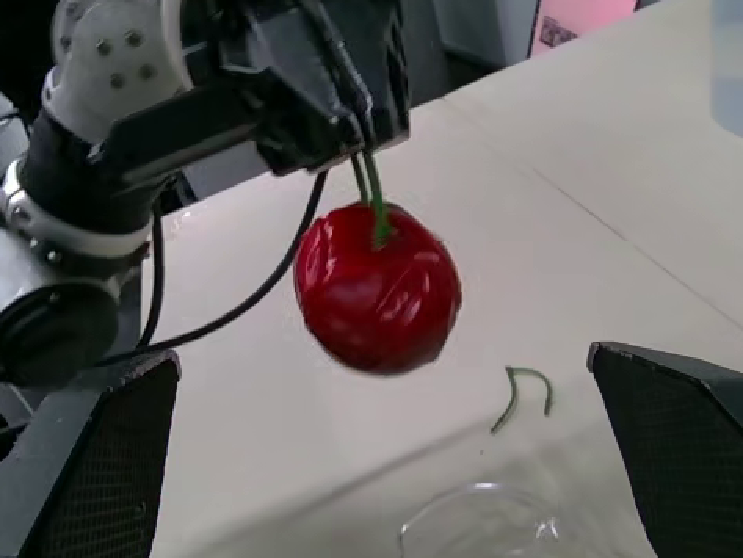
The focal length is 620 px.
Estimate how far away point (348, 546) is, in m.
0.319
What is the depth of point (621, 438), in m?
0.095
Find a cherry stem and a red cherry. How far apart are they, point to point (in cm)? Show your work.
Cherry stem: at (383, 229), depth: about 10.3 cm
Red cherry: at (380, 307), depth: about 10.0 cm
Offset in the image plane: about 1.3 cm
Depth offset = 10.3 - 10.0 = 0.3 cm
Straight-line distance = sqrt(offset in the image plane^2 + depth offset^2) = sqrt(1.3^2 + 0.3^2) = 1.3 cm
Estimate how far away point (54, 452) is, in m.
0.066
